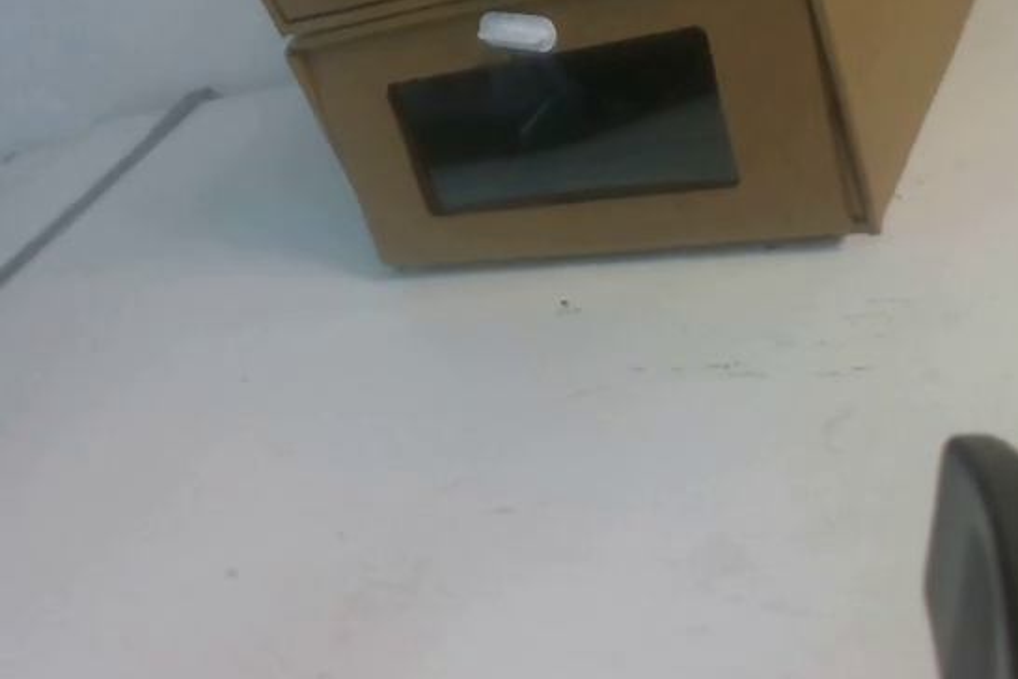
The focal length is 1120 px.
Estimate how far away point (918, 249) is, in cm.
49.1
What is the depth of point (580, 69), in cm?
52.0
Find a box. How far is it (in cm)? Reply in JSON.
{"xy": [718, 92], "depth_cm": 49.5}
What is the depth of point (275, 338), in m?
0.646
